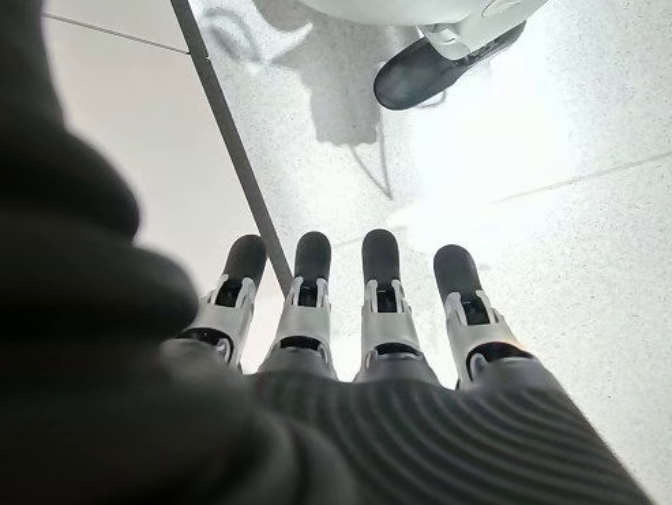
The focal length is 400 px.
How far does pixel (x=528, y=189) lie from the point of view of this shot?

527 mm

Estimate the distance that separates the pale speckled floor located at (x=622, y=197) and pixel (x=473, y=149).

187 mm

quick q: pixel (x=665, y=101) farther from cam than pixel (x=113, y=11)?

yes

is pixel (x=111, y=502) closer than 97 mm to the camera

yes

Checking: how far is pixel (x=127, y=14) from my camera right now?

371 mm

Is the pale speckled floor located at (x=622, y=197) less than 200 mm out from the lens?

no

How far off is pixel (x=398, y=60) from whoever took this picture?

483 mm

